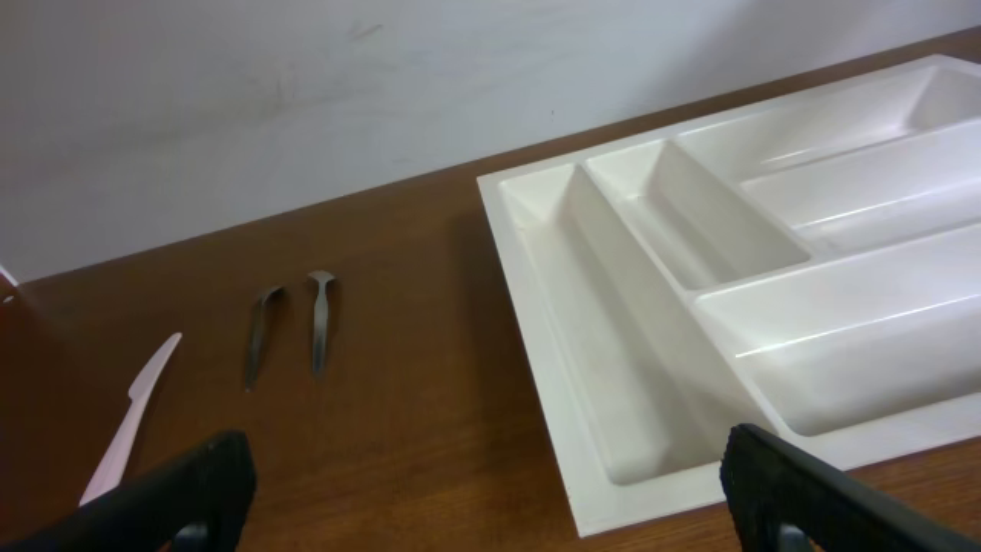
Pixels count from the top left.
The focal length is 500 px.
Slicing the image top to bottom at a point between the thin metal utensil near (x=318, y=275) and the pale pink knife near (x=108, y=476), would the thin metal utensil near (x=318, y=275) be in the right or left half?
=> right
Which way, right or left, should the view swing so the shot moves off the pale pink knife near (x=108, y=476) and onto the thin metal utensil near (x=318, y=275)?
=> right
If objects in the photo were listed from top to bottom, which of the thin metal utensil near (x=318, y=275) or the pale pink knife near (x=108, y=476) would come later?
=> the pale pink knife
